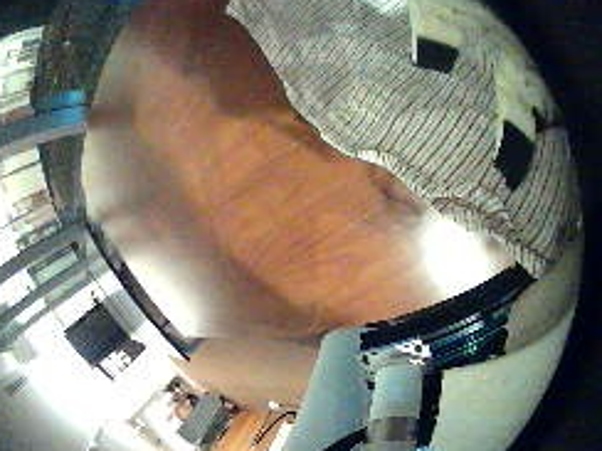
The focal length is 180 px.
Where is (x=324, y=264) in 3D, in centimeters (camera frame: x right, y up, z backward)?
(2.6, -4.2, -20.1)

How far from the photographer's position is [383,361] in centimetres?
29.4

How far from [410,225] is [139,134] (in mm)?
362

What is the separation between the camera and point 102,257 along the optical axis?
0.490m

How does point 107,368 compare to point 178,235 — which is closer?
point 178,235

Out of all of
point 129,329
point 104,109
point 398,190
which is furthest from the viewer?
point 129,329

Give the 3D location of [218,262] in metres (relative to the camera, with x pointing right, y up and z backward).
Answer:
(-0.118, -0.054, -0.245)

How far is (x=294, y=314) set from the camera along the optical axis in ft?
0.804

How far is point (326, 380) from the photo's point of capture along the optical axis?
2.589 feet

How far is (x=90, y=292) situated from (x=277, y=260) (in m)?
4.250

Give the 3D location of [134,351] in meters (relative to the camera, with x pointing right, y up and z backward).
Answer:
(-4.354, -3.551, -3.015)

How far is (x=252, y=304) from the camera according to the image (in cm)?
26.1

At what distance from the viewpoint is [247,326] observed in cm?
29.2

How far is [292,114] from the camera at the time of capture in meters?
0.149

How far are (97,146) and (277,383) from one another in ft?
9.317

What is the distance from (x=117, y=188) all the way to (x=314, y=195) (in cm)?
38.7

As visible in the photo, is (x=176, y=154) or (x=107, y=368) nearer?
(x=176, y=154)

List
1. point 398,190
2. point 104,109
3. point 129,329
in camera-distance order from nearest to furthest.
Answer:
point 398,190 < point 104,109 < point 129,329

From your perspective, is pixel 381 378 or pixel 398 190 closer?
pixel 398 190

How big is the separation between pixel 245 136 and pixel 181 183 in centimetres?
11.5

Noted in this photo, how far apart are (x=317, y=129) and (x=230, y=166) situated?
96mm

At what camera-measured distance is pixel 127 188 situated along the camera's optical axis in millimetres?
242

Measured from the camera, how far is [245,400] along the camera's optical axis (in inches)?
111.50
